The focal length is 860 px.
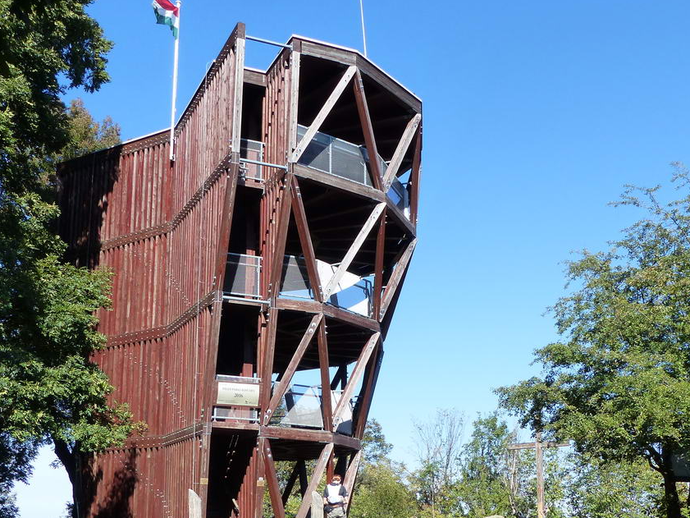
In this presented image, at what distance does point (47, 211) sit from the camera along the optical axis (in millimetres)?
27936

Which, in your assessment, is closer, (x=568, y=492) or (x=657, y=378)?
(x=657, y=378)

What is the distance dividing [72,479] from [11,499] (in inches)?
242

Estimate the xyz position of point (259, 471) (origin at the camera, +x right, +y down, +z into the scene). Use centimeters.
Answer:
(-254, 632, 2531)

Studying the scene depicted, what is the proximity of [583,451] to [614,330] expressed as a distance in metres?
2.91

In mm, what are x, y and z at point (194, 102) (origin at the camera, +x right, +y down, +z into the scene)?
(-5531, -5733, 31473)

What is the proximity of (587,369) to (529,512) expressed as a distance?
39.8 m

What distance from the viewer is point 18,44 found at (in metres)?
25.4

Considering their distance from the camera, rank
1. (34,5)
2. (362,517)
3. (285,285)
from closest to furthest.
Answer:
(34,5) < (285,285) < (362,517)

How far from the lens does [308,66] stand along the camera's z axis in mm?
28231

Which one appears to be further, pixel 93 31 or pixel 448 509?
pixel 448 509

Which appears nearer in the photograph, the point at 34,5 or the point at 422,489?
the point at 34,5

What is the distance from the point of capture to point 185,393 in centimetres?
2673

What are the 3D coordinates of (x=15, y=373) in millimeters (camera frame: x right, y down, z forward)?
(-9642, 3341, 24905)

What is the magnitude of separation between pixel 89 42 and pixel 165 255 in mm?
8180

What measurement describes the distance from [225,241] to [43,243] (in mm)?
7768

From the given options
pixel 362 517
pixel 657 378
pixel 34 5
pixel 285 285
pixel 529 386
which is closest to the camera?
pixel 34 5

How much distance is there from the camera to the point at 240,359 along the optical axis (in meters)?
29.8

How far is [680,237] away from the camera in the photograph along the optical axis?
21791 mm

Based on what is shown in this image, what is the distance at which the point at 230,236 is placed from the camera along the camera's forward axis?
29.3m

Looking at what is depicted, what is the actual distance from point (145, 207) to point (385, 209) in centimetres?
1022

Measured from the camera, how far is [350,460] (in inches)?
1154

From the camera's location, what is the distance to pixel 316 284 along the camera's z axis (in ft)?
86.2
